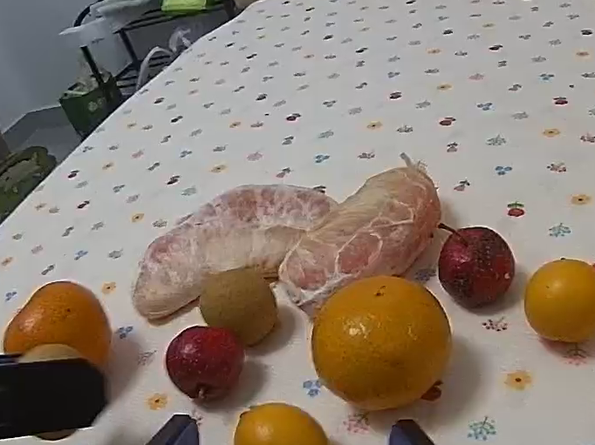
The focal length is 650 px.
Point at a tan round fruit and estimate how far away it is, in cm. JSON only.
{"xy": [236, 299], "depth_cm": 21.6}
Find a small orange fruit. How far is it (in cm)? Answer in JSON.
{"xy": [62, 310], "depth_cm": 21.8}
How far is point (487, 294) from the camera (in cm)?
20.0
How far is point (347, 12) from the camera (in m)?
0.46
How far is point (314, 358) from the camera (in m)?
0.18
